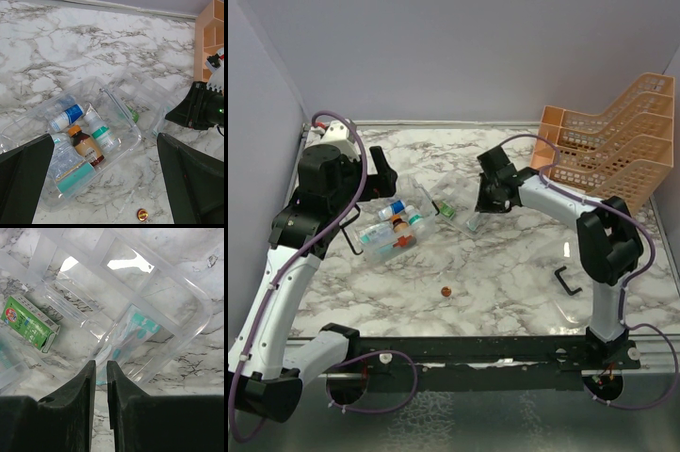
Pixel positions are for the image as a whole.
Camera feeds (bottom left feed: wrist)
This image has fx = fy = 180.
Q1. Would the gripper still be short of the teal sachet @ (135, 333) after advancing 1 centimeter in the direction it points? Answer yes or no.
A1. yes

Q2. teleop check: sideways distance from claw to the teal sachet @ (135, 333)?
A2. Roughly 3 centimeters to the right for the teal sachet @ (135, 333).

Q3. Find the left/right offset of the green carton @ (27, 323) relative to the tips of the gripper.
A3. Should be 8 centimeters to the left.

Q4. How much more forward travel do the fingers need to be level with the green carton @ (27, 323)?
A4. Roughly 5 centimeters ahead of the tips.

